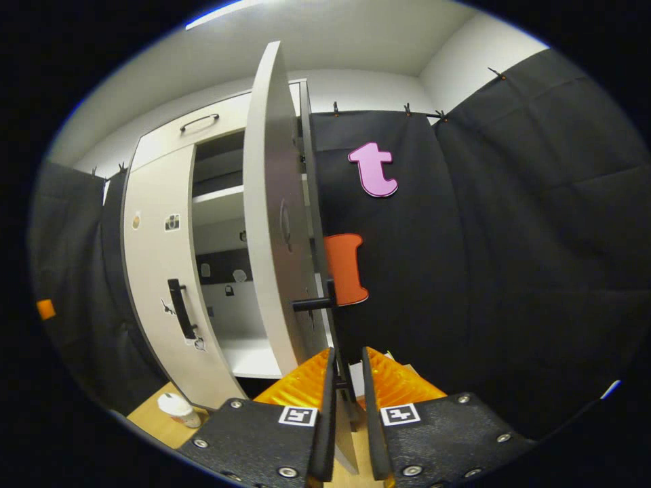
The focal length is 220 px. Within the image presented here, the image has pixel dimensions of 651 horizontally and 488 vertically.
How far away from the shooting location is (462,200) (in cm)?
36.3

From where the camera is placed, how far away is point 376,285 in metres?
0.365

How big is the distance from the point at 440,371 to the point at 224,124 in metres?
0.598

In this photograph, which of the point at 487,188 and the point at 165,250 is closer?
the point at 165,250

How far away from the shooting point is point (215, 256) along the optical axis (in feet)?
0.977

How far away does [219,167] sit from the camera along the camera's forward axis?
254 mm

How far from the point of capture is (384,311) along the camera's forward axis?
36.2 centimetres

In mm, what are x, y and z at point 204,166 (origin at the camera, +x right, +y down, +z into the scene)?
(-161, -115, 237)

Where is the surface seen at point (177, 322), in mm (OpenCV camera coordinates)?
(-148, 84, 164)

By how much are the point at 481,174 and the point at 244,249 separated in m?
0.426

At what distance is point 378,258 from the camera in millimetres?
367

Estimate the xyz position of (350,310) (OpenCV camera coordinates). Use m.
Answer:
(0.042, 0.132, 0.363)

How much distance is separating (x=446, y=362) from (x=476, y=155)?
487 mm

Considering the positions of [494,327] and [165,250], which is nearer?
[165,250]

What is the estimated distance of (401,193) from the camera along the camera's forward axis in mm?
371

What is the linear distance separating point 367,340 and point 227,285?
268 millimetres

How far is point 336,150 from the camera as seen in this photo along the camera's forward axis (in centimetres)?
36.9

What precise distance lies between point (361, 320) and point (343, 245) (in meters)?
0.156

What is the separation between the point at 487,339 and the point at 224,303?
0.478 m

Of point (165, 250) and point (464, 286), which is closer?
point (165, 250)

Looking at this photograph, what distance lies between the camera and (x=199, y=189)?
29.4 centimetres
